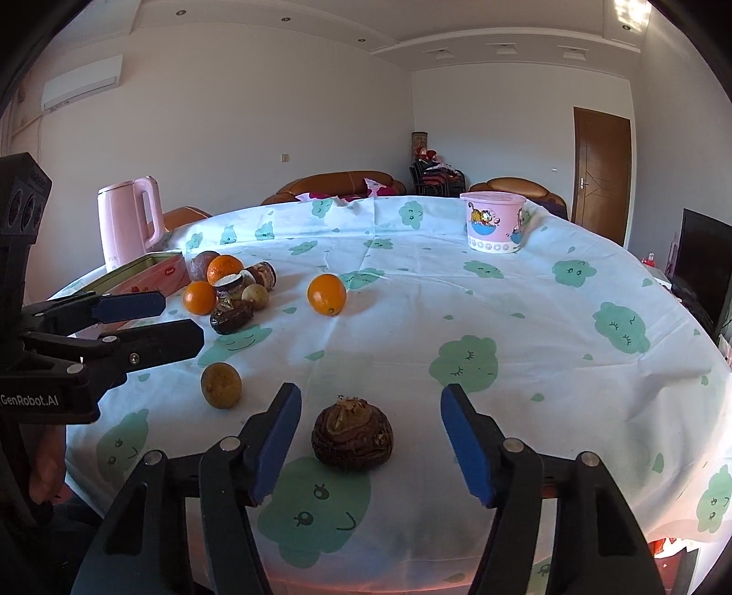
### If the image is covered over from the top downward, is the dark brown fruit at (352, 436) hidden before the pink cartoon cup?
No

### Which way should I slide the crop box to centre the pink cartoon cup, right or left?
Right

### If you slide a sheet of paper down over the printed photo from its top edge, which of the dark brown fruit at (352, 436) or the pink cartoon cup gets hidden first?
The pink cartoon cup

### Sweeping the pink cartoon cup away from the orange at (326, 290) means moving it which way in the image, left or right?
Right

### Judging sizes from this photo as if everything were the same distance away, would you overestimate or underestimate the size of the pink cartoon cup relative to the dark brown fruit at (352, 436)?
Underestimate

